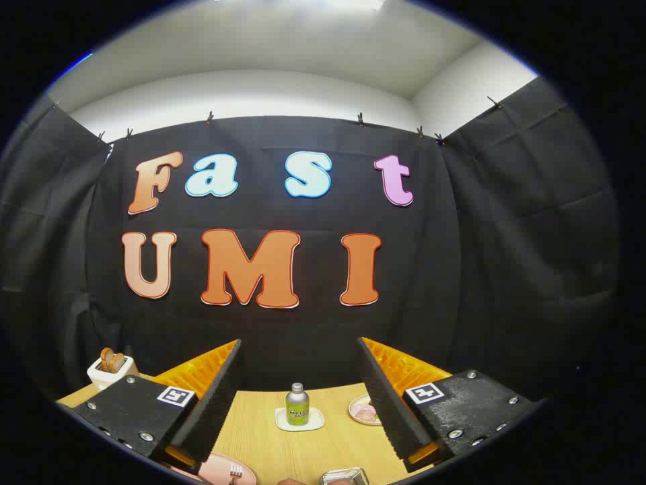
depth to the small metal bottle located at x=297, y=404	0.379 metres
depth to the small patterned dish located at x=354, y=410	0.454 metres
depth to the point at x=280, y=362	0.704 metres
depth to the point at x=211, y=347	0.672 metres
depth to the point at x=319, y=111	1.093 metres
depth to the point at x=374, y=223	0.861 metres
